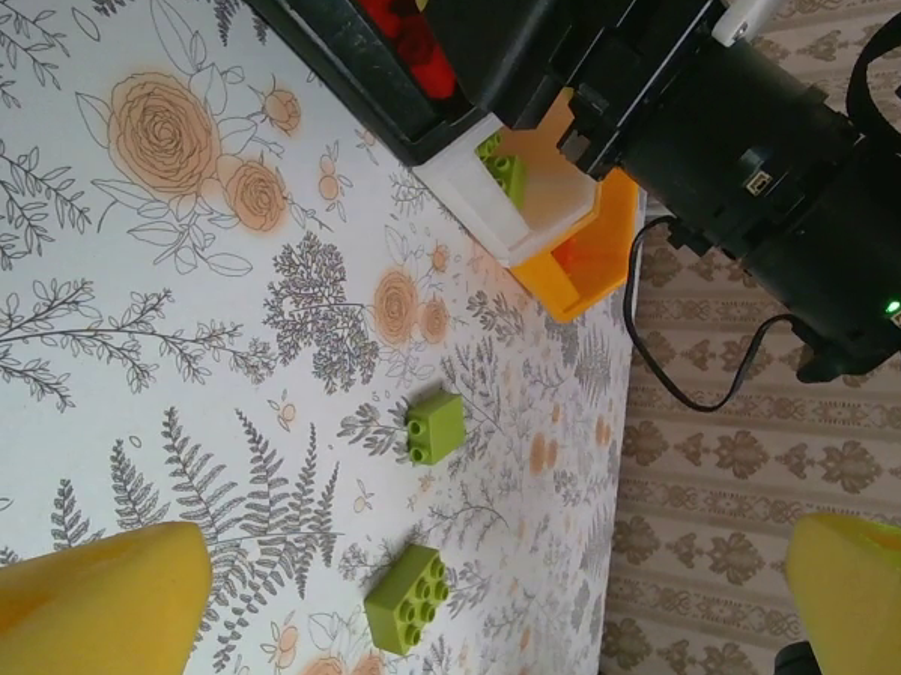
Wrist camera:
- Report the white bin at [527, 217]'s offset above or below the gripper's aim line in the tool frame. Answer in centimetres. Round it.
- The up/down offset of the white bin at [527, 217] from the tool axis, in gripper coordinates, is 3 centimetres down.
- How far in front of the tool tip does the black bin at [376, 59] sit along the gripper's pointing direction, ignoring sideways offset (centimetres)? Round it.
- Still 18 centimetres.
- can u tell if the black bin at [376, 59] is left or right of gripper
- The answer is left.
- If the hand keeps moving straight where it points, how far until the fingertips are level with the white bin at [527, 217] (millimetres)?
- The white bin at [527, 217]: 299 millimetres.
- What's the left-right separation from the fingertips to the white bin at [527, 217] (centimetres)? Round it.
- Best guess: 2 centimetres to the right.
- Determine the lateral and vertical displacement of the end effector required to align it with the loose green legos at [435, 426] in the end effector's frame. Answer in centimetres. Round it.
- You'd move 3 centimetres to the left and 12 centimetres down.
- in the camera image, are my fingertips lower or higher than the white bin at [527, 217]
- The fingertips are lower in the camera image.
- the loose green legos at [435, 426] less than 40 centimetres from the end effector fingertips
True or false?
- true
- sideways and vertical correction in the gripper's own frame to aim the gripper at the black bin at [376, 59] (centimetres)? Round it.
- The sideways and vertical offset from the gripper's axis to the black bin at [376, 59] is 5 centimetres to the left and 7 centimetres up.
